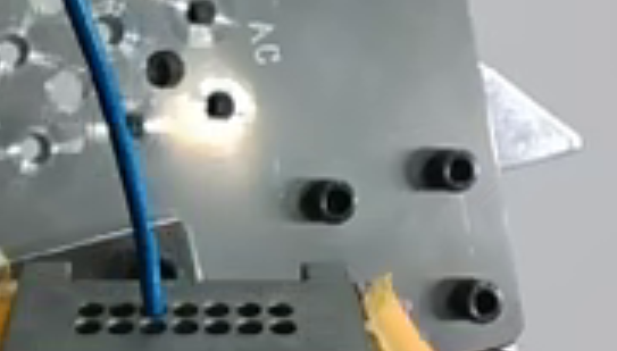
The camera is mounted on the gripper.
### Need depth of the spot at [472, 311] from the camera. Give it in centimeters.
23.4 cm

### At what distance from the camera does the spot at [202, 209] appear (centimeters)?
21.4 cm

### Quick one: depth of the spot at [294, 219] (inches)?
8.7 in

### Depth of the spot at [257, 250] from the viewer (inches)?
8.6 in

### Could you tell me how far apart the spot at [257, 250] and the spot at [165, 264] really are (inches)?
0.9 in

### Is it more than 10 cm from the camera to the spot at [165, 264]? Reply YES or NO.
YES

